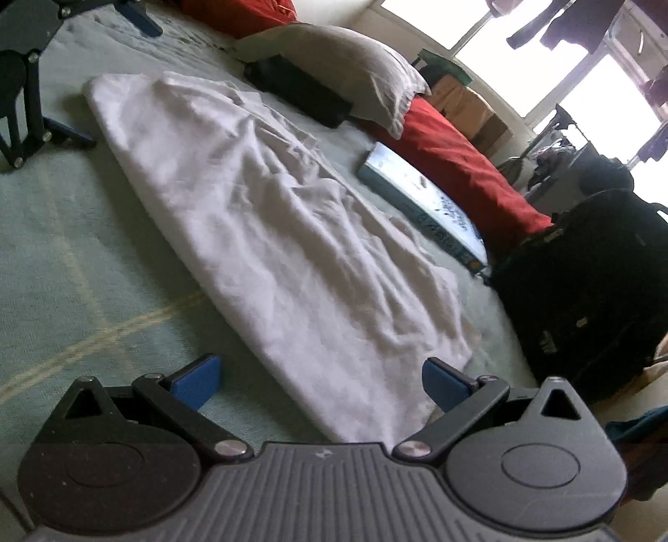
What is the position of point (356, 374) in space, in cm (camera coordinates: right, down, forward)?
(2.0, 5.3, 18.3)

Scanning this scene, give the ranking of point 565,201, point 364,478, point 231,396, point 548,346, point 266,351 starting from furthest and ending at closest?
point 565,201
point 548,346
point 266,351
point 231,396
point 364,478

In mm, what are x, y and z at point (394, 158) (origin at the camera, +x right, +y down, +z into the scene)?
(133, -239, 533)

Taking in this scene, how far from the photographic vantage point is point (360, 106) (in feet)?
1.77

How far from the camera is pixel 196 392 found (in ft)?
0.34

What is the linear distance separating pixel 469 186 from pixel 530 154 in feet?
4.55

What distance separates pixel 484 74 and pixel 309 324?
254.7 cm

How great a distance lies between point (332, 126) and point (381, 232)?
1.056 feet

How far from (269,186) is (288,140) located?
0.11 m

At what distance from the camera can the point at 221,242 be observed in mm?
187

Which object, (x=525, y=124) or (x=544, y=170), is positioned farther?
(x=525, y=124)

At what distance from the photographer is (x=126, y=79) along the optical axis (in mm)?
230

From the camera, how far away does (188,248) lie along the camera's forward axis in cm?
17.0

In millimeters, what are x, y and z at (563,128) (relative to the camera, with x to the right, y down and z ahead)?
(1323, -874, 1156)

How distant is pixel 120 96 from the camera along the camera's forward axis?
0.22 metres

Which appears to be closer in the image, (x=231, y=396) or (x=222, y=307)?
(x=231, y=396)

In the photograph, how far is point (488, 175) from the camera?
69.2 cm

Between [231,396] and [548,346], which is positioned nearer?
[231,396]

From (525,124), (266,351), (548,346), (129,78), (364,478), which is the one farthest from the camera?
(525,124)

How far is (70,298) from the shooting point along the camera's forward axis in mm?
110

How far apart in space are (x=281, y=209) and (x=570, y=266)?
19.79 inches

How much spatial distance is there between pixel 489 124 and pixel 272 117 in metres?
1.60

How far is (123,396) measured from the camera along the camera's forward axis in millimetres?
76
